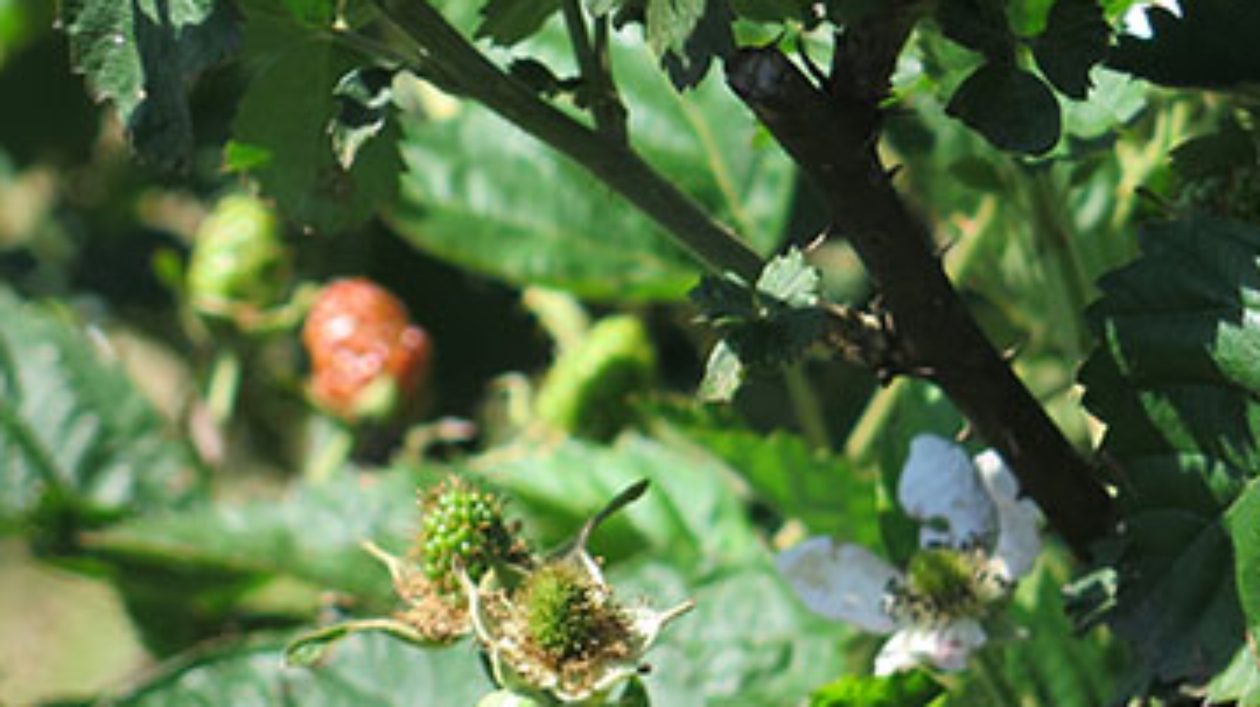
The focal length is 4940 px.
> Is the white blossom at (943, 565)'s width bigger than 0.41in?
yes
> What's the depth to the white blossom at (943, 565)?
47.5cm
